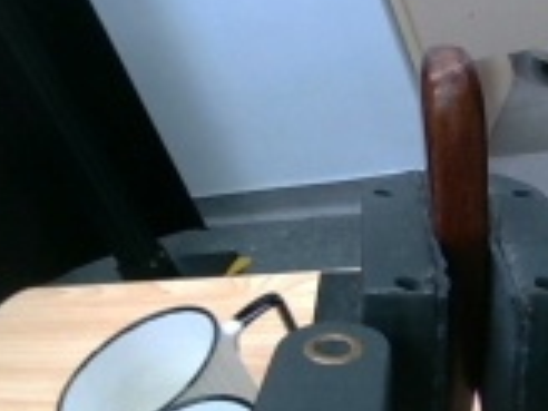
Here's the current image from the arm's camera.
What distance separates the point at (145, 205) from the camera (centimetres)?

178.4

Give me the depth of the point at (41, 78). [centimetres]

161.1

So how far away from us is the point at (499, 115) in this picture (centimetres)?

188.1

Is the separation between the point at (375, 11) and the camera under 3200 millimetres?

Yes

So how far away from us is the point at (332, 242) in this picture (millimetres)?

1731

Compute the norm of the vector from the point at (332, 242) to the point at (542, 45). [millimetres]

664

